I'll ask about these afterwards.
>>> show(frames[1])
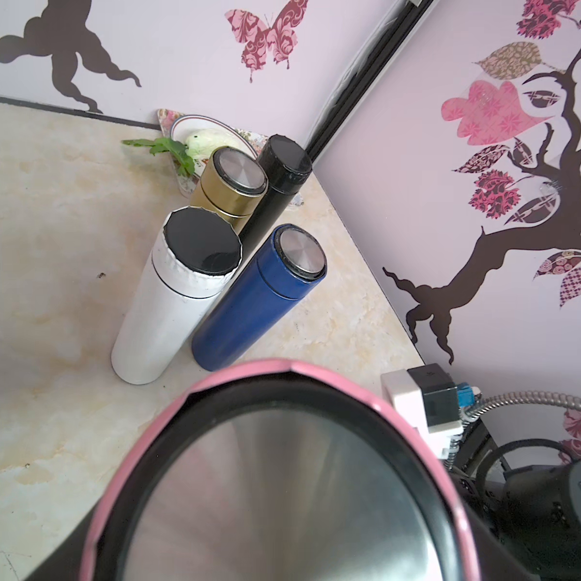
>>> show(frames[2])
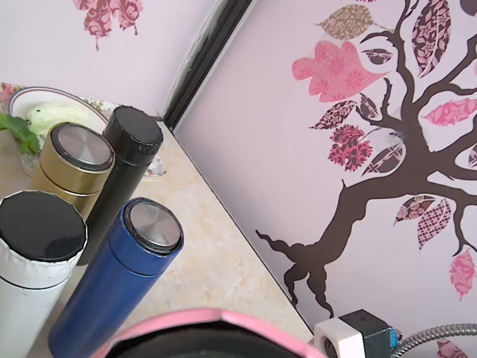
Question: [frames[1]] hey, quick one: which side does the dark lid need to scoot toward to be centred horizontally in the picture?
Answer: Right.

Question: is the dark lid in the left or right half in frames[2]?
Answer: Left.

